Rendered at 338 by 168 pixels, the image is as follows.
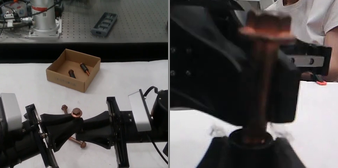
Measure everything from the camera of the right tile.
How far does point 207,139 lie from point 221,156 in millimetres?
325

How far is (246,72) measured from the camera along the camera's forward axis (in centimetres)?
9.1

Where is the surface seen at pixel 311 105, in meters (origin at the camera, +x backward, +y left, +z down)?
(-0.537, -0.106, 0.039)

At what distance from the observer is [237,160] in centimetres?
10.0

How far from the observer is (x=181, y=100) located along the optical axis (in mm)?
130

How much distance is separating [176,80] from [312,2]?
0.978 meters

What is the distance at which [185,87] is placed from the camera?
130 millimetres

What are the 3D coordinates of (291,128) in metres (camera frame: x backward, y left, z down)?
(-0.453, -0.059, 0.069)

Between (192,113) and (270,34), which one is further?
(192,113)

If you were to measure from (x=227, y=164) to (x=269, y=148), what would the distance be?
16 millimetres

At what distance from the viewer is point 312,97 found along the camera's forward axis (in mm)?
566

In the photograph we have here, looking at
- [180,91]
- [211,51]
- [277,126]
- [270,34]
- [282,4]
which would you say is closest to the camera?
[270,34]

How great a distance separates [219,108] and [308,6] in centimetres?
100.2

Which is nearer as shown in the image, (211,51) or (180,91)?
(211,51)

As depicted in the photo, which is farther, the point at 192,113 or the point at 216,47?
the point at 192,113

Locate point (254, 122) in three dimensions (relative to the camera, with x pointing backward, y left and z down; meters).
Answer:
(-0.098, 0.000, 0.013)

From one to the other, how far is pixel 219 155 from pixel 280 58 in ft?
0.126

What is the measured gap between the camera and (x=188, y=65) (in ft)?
0.422

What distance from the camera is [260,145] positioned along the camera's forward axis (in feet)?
0.330

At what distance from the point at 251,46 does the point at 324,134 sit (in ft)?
1.234

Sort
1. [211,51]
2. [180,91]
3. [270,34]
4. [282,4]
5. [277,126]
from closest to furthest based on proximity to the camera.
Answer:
[270,34] < [211,51] < [180,91] < [277,126] < [282,4]

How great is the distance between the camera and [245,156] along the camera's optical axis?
0.324 ft

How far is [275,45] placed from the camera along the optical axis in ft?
0.290
